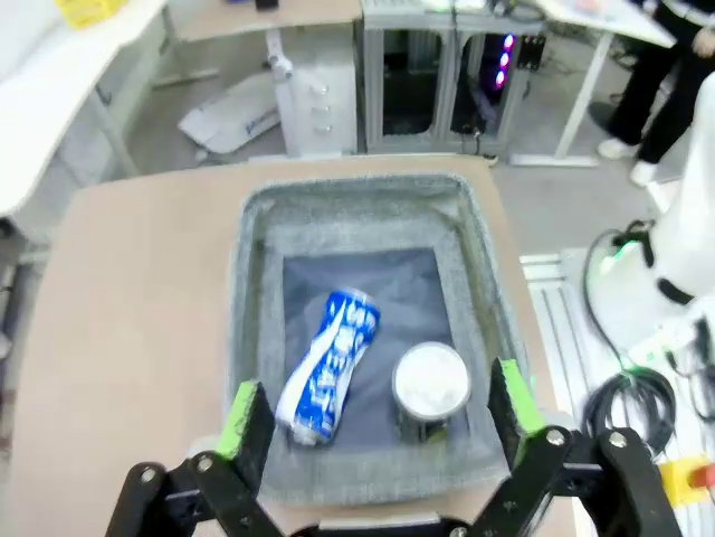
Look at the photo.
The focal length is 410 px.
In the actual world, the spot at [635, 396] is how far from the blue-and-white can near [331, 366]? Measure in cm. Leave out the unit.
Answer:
43.7
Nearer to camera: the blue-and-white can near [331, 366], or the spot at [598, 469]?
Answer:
spot at [598, 469]
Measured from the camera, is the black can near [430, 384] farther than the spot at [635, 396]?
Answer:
no
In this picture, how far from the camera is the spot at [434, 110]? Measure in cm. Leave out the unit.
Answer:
150.7
